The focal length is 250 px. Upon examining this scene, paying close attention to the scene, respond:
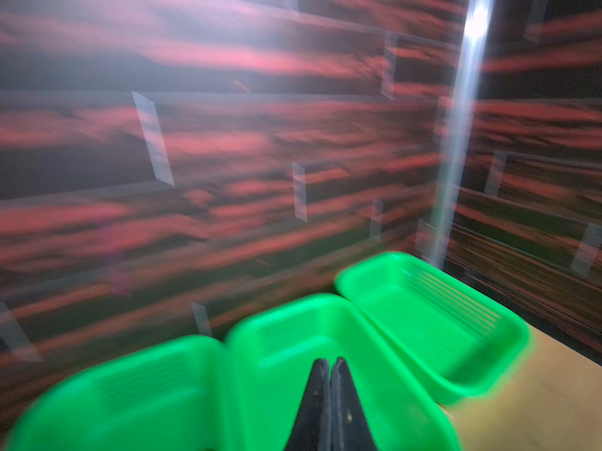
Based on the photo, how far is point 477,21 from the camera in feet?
1.89

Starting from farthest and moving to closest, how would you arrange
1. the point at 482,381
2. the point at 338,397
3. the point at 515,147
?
the point at 515,147 → the point at 482,381 → the point at 338,397

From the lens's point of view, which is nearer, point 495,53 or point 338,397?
point 338,397

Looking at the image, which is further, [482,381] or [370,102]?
[370,102]

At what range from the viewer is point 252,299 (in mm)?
570

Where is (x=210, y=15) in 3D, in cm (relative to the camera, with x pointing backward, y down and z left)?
(-37.3, -27.2, 12.3)

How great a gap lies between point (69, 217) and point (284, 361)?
16.92 inches

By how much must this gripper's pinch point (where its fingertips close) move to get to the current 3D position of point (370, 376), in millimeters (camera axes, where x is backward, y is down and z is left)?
(-373, 217, -124)

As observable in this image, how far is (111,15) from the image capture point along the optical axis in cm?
33.6

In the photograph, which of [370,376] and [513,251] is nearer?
[370,376]

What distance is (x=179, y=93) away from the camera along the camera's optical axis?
389 mm

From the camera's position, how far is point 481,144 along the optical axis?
0.64 meters

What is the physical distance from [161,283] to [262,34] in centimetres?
42.1

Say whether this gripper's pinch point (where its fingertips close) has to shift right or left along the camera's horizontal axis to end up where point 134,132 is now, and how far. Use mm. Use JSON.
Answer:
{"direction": "left", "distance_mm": 237}

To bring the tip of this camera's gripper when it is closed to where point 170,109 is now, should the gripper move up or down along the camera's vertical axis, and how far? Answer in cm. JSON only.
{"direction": "up", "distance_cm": 20.9}

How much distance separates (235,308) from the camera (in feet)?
1.84

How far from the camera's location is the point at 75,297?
0.42m

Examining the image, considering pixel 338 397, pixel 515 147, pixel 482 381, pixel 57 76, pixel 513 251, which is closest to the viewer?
pixel 338 397

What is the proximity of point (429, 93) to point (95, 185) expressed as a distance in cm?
69.3

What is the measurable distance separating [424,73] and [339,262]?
0.48m

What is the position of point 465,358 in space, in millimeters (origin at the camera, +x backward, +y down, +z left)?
(-510, 271, -360)

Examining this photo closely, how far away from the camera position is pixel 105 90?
1.172ft

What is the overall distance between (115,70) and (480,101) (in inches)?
30.27

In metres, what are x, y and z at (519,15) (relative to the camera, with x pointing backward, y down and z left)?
(-0.521, -0.440, -0.490)

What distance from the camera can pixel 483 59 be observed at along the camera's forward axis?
0.60 meters

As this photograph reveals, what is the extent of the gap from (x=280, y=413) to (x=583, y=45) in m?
0.87

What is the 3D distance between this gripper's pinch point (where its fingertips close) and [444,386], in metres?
0.40
